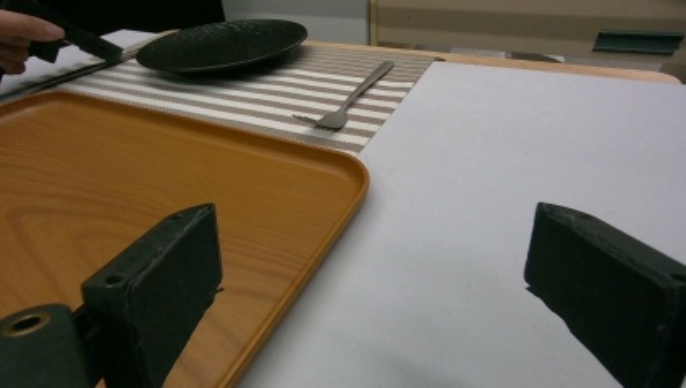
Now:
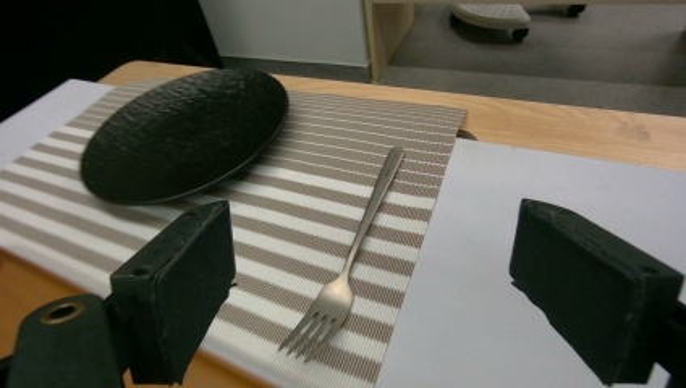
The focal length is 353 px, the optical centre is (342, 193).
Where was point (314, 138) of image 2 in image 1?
[324, 59]
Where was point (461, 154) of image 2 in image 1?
[435, 67]
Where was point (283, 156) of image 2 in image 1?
[299, 65]
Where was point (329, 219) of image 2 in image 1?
[332, 91]
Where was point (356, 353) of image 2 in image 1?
[346, 141]
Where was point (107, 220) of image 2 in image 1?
[155, 90]
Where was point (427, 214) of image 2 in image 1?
[406, 90]
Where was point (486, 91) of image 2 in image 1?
hidden
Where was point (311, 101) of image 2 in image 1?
[323, 46]
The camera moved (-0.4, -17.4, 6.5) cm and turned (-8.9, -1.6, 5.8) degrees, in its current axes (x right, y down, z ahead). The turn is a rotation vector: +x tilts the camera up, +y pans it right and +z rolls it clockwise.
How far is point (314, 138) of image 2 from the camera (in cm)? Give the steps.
In image 1: (324, 59)
Lens distortion: small
Without the rotation = (324, 59) rotated by (8.9, 1.6, -5.8) degrees = (316, -6)
Disparity in y = -6 − 138 = -144 px
Pixels from centre = -6 − 193 = -199 px
Depth = (focal length × move down − pixels from centre × move ahead) ÷ disparity = (353 × (-17.4) − (-199) × 6.5) ÷ (-144) = (-6142.2 − (-1293.5)) ÷ (-144) = -4848.7 ÷ (-144) = 33.7 cm
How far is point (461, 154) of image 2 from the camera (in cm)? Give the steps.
In image 1: (435, 67)
Lens distortion: small
Without the rotation = (435, 67) rotated by (8.9, 1.6, -5.8) degrees = (436, -11)
Disparity in y = -11 − 154 = -165 px
Pixels from centre = -11 − 193 = -204 px
Depth = (focal length × move down − pixels from centre × move ahead) ÷ disparity = (353 × (-17.4) − (-204) × 6.5) ÷ (-165) = (-6142.2 − (-1326)) ÷ (-165) = -4816.2 ÷ (-165) = 29.2 cm
